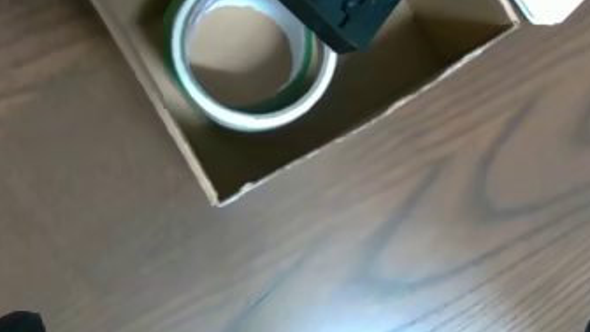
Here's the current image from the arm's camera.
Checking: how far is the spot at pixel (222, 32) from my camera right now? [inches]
15.1 in
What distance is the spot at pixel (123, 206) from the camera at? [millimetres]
371 mm
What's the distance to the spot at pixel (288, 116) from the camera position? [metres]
0.315 m
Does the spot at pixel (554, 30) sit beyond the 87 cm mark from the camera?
no
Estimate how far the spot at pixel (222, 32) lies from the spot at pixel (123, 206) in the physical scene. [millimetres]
132 mm
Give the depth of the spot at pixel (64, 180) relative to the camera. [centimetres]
36.8 cm
